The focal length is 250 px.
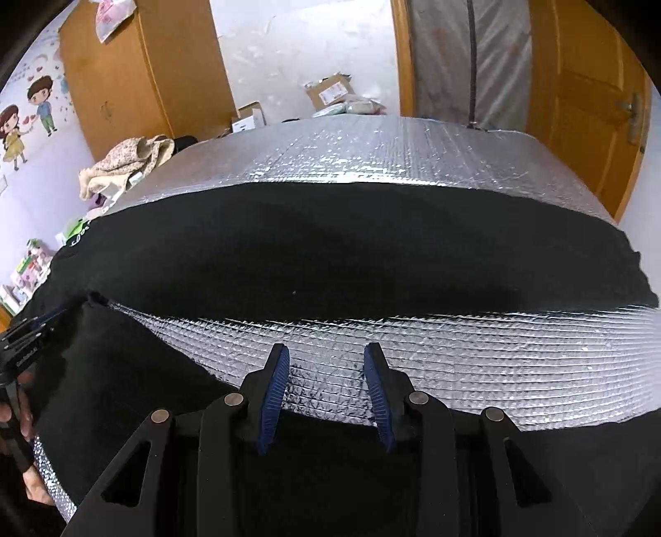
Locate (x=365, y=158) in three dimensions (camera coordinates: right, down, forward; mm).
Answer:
(44, -154, 285)

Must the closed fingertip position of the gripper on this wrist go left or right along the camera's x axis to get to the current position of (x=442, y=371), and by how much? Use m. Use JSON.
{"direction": "right", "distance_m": 0.056}

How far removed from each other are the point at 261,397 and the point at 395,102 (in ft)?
4.498

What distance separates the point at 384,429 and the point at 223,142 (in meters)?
0.587

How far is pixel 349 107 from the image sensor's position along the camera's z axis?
3.001ft

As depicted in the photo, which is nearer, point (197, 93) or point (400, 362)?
point (400, 362)

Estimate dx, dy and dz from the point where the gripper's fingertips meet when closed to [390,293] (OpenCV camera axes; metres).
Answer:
(0.035, -0.031, 0.019)

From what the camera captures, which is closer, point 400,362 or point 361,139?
point 400,362

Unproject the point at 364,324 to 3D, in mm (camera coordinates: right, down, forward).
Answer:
(20, 23, 141)

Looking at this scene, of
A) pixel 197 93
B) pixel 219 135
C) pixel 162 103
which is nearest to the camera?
pixel 162 103

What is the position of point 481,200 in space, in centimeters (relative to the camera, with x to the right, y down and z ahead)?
(14.2, -7.8, 19.9)

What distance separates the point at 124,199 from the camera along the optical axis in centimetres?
38.7

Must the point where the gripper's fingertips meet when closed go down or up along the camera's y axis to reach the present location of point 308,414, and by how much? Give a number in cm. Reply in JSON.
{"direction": "down", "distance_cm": 2.6}

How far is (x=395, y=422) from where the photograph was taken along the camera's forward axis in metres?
0.069

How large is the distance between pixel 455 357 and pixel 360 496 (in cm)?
8.3

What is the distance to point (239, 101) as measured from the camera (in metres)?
1.163

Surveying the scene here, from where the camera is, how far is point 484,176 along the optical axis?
9.31 inches

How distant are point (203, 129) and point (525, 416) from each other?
4.748 ft

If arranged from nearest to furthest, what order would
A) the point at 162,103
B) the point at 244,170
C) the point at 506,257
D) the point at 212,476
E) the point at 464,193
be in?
1. the point at 212,476
2. the point at 506,257
3. the point at 464,193
4. the point at 244,170
5. the point at 162,103

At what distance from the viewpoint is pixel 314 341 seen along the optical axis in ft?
0.451

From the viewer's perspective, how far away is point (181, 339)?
14.8 centimetres

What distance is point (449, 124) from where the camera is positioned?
383mm

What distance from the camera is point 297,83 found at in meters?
1.039

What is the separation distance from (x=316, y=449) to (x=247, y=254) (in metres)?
0.144

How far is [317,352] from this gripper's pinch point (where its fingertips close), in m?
0.009

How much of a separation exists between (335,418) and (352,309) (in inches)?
2.44

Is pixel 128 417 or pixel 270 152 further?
pixel 270 152
